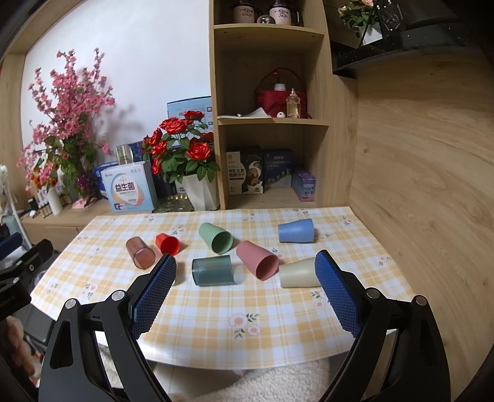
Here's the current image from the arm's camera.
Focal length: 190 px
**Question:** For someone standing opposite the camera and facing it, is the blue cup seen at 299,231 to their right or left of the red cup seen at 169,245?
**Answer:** Left.

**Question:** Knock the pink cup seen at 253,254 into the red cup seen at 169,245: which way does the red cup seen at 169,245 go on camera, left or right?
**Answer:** Left.

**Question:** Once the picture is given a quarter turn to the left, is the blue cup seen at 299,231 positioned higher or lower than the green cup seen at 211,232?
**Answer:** Higher.

